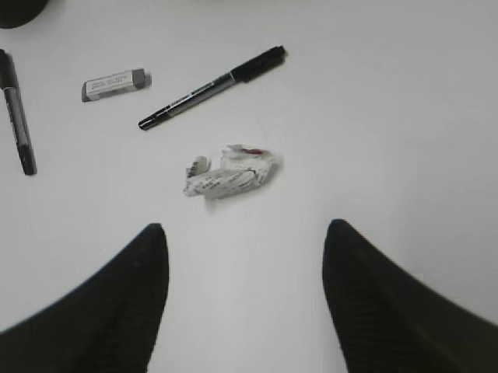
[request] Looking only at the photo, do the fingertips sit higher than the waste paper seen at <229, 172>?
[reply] no
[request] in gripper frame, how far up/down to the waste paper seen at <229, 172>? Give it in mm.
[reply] down 44 mm
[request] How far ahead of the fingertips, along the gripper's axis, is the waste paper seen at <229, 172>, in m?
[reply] about 0.159 m
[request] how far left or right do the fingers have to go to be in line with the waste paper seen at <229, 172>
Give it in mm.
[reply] left 10 mm
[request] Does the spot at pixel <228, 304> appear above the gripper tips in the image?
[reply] no
